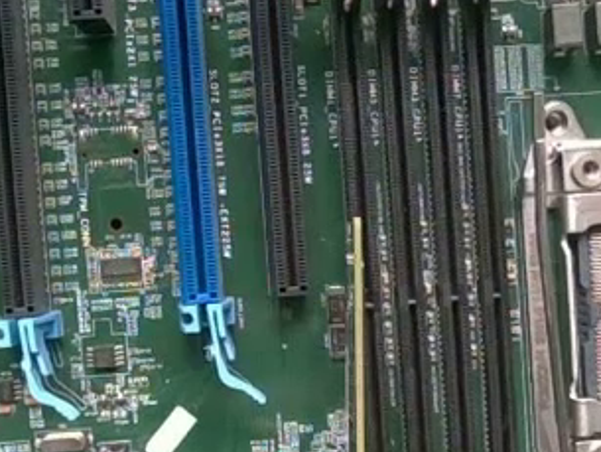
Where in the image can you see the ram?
(359, 374)

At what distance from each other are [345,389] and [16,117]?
0.322 ft

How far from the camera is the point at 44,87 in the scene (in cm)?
18.6

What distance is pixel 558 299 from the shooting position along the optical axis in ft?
0.612

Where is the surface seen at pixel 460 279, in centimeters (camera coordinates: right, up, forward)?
(3.8, -1.3, 18.5)

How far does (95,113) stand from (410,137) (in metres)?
0.075

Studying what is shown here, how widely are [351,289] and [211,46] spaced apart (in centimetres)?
6.6

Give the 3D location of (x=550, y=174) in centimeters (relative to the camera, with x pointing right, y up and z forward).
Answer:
(6.0, 1.2, 18.7)

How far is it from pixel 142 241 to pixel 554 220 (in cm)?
9.9

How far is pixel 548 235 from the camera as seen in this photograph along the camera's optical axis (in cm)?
18.7

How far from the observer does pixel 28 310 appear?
17.5cm

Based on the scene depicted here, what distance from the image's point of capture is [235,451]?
183mm

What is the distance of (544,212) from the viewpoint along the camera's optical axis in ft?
0.566

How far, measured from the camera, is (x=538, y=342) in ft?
0.610

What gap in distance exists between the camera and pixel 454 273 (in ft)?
0.607
